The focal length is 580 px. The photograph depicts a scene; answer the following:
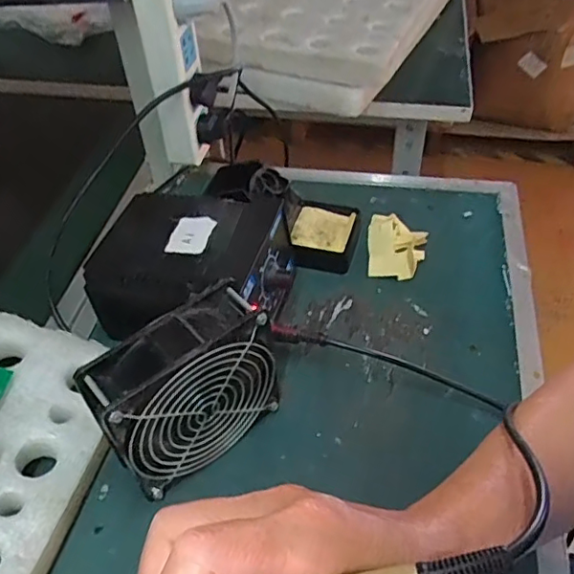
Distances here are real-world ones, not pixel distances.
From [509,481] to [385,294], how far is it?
284 mm

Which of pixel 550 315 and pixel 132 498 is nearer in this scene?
pixel 132 498

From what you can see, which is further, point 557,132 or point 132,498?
point 557,132

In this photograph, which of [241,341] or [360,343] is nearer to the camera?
[241,341]

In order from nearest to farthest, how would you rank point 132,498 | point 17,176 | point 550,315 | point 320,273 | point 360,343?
point 132,498 → point 360,343 → point 320,273 → point 17,176 → point 550,315

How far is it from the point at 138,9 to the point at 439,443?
43.7cm

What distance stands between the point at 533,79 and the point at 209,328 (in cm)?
178.3

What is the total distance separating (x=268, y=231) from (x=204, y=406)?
16.2cm

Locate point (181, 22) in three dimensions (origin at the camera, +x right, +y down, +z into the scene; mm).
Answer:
(-93, -233, 518)

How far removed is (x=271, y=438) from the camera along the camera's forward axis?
431 millimetres

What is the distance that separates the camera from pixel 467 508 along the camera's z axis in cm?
24.4

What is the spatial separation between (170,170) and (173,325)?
318 millimetres

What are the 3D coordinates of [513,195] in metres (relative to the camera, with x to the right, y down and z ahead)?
(0.245, -0.099, 0.619)

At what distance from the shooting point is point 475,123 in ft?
6.046

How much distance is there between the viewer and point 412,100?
74.3 cm

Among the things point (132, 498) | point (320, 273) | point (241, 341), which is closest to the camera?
point (241, 341)

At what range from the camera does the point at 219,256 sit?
1.476ft

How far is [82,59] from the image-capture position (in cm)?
92.5

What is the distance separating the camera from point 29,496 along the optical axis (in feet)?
1.230

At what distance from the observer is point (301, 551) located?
18.8 centimetres

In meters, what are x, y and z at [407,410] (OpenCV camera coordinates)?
(0.094, 0.097, 0.447)

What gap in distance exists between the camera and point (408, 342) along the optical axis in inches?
19.31

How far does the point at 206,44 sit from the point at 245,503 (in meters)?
0.682
